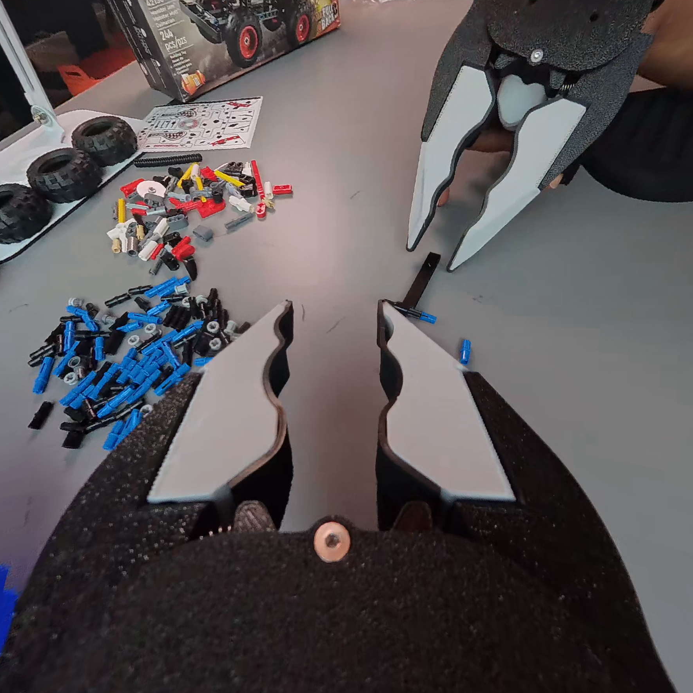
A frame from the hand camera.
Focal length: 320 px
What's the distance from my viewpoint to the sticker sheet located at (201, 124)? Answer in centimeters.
about 34.1cm
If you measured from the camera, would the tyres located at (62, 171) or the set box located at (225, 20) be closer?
the tyres
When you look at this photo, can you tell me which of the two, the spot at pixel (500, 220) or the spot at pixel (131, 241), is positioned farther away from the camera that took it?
the spot at pixel (131, 241)
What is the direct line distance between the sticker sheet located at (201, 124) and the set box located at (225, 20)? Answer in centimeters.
about 12.1cm
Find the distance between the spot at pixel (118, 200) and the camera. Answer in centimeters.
about 27.9cm
